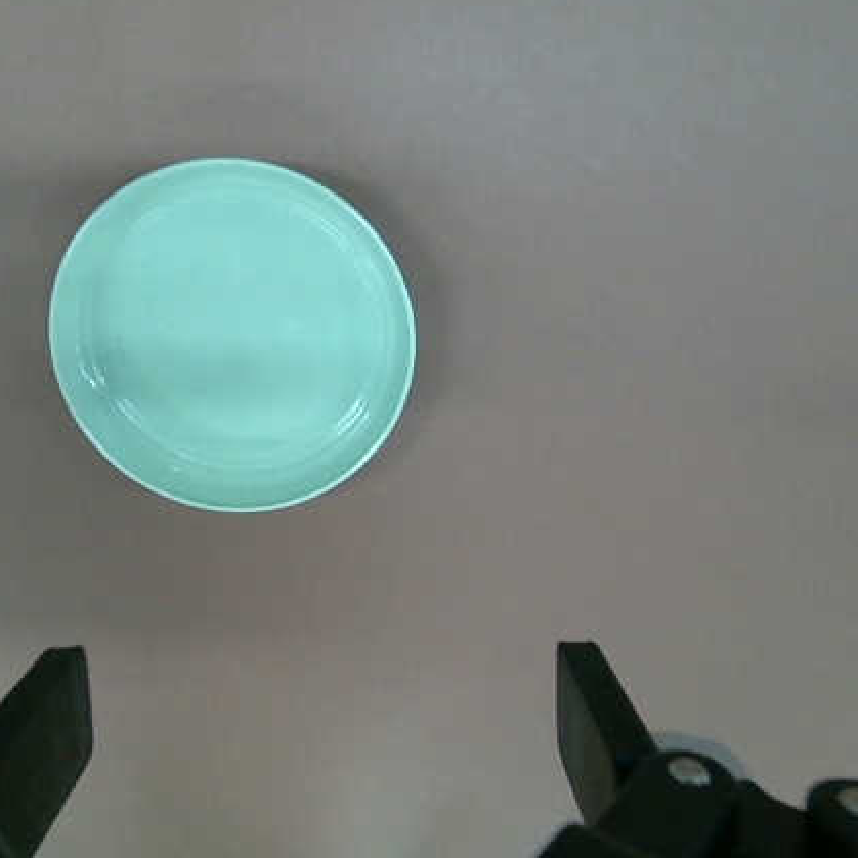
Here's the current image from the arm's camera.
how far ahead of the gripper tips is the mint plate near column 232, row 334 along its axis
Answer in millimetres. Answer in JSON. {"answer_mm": 294}
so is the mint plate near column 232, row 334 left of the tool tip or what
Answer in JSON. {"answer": true}
